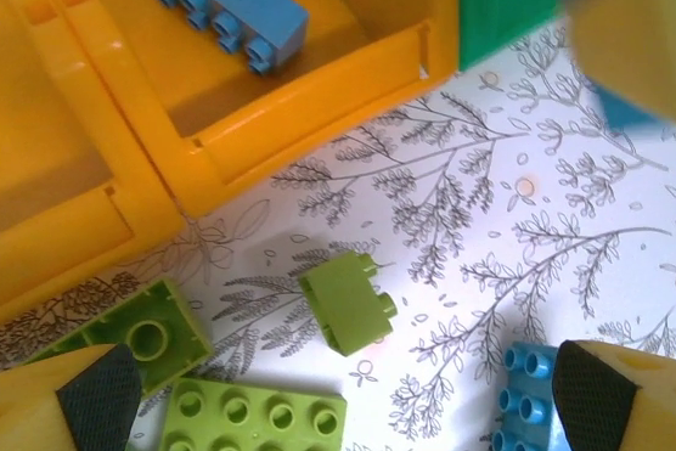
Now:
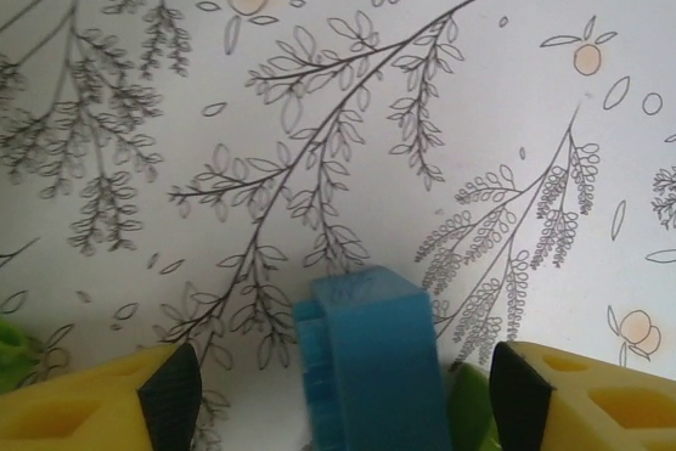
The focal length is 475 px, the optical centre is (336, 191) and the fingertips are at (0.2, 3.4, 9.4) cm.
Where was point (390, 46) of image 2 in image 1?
[584, 237]
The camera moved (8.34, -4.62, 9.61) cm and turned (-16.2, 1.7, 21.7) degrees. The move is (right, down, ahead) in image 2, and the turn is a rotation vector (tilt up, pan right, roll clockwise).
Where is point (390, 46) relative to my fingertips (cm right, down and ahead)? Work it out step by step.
Match in image 1: (584, 237)
Lens distortion: small
Without the rotation = (584, 237) rotated by (16.2, -1.7, -21.7) degrees = (550, 9)
Shift in x = 550 - 390 = 160 px
Pixels from centre = 550 - 336 = 214 px
Depth = (focal length × move right - pixels from centre × move ahead) / shift = (475 × 8.34 - 214 × 9.61) / 160 = (3961.5 - 2056.54) / 160 = 1904.96 / 160 = 11.9 cm
Right of the camera = (x - centre x) × depth / focal length = (390 - 336) × 11.9 / 475 = 1.4 cm
Down from the camera = (y - centre y) × depth / focal length = (46 - 191) × 11.9 / 475 = -3.6 cm
Offset = (right, down, depth) - fingertips = (1.4, -3.6, 11.9) - (0.2, 3.4, 9.4) = (1.2, -7.0, 2.5) cm
Would closing now pinch that exact spot? no
